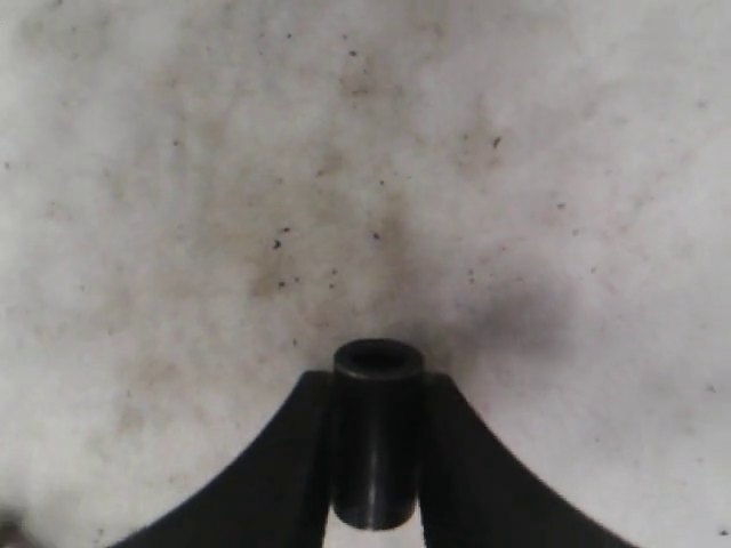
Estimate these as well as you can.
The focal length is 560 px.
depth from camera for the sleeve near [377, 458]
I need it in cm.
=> Around 10.2 cm.
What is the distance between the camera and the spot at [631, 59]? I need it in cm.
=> About 10.6 cm from the camera.
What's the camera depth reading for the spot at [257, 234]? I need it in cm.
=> The spot at [257, 234] sits about 12.1 cm away.
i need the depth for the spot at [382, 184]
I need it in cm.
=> Close to 11.6 cm.
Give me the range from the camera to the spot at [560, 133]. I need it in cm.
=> I'd estimate 11.0 cm.
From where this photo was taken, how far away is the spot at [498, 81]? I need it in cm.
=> The camera is 10.9 cm from the spot at [498, 81].
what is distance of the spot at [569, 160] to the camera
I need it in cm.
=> The depth is 11.2 cm.
